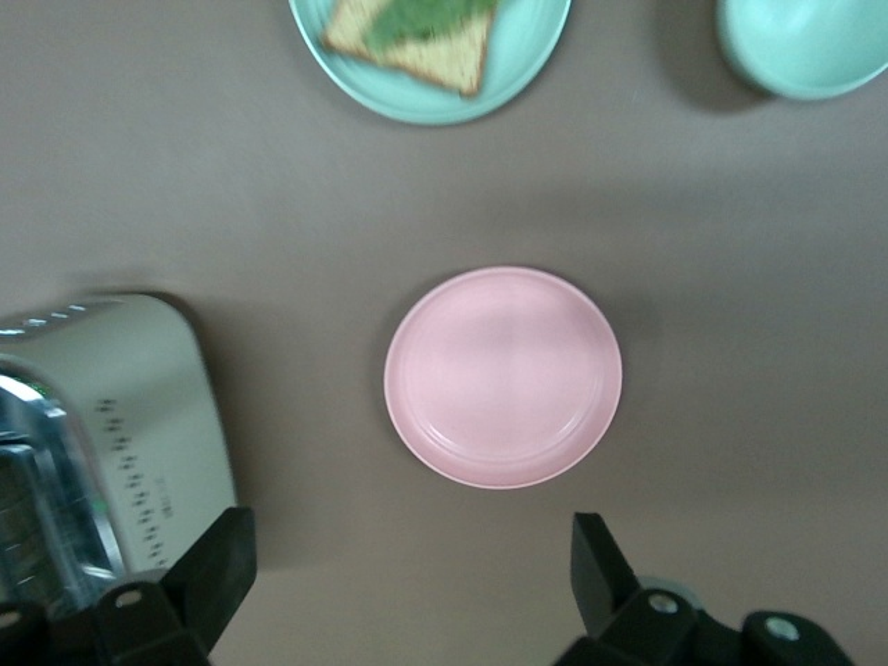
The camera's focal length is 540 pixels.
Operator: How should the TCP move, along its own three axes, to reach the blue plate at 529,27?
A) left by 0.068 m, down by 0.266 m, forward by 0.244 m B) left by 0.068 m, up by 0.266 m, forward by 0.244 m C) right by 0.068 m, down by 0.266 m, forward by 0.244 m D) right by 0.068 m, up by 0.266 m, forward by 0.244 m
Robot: D
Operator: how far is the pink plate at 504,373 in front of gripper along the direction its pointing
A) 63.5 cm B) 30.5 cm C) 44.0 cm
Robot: B
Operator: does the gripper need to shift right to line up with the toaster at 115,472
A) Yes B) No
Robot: B
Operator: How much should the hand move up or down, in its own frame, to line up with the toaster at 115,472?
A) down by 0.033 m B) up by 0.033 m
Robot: A
